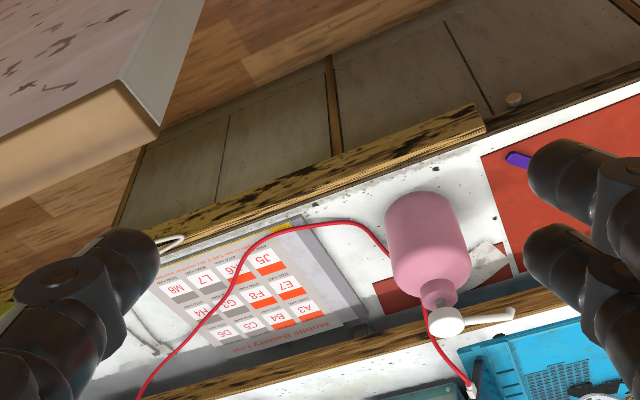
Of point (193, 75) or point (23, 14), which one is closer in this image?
point (23, 14)

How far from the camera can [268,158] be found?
948mm

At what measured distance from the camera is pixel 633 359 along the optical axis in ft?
0.294

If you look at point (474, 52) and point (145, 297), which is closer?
point (145, 297)

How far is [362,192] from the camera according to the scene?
0.475m

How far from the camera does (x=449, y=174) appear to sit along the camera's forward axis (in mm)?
464

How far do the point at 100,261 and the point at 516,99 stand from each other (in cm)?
71.7

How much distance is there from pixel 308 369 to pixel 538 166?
484 mm

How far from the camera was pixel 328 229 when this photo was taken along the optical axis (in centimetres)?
50.8

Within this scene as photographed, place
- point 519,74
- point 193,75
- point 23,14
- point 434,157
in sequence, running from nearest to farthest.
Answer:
point 434,157 → point 23,14 → point 519,74 → point 193,75

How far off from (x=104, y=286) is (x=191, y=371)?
63.4 centimetres

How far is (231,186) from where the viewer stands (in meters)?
0.938

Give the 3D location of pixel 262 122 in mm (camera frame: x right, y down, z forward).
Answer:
(-122, -164, 1054)

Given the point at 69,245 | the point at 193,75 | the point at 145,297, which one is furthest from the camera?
the point at 69,245

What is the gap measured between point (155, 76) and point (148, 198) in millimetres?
771

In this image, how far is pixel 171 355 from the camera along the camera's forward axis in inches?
24.36

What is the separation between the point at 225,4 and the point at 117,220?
506mm

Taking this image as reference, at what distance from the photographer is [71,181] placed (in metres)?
1.357

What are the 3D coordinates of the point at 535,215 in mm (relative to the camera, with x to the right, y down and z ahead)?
(217, 16, 502)

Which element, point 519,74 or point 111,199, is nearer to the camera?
point 519,74

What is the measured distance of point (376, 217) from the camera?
499 mm

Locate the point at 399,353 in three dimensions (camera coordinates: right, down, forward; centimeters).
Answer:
(8.5, 16.4, 53.2)

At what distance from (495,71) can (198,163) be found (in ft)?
1.998
